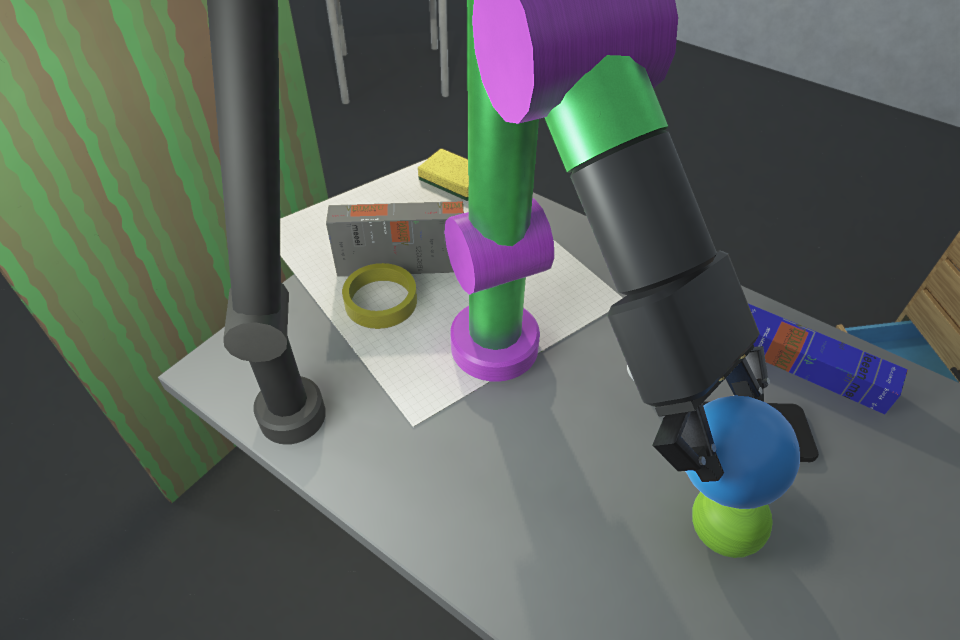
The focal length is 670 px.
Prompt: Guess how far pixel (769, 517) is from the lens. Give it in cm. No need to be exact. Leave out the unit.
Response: 62

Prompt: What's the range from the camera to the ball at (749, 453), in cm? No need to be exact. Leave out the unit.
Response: 37

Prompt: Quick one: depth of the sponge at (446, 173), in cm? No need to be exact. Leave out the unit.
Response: 101

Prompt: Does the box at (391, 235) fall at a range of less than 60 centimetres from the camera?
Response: no

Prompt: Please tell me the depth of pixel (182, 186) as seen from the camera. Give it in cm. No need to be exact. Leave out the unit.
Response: 111

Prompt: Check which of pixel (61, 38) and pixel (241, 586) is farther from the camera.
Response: pixel (241, 586)

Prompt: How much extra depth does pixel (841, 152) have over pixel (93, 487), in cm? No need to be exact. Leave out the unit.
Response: 87

